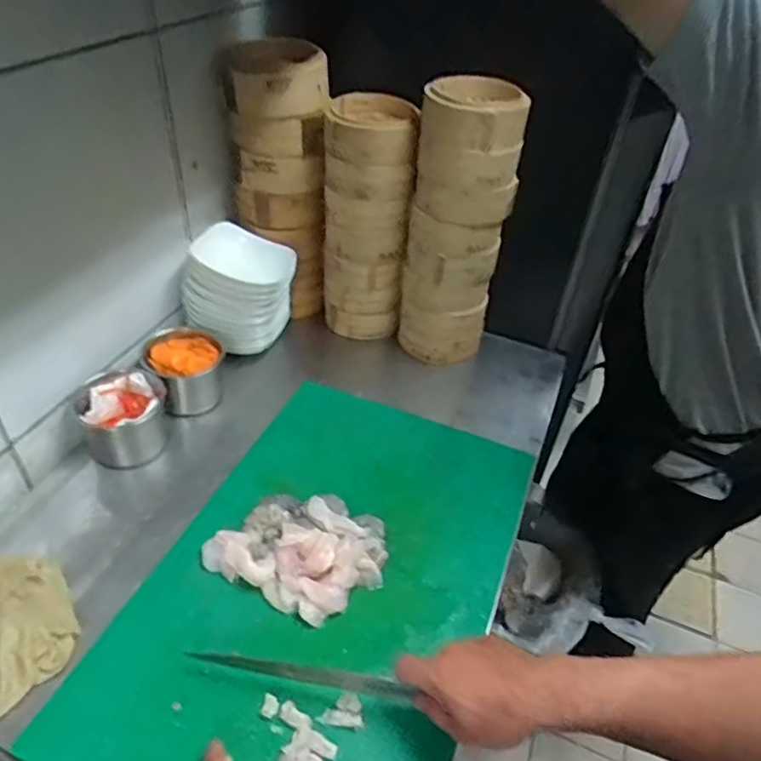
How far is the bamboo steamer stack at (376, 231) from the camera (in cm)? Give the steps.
Edges: (372, 93), (368, 339)
Physical size ≈ 43.8 cm
Size in pixels = √((372 - 368)² + (339 - 93)²) = 246 px
Focal length ≈ 600 px
Depth = focal length × physical size / size in pixels = 600 × 43.8 / 246 = 106.8 cm
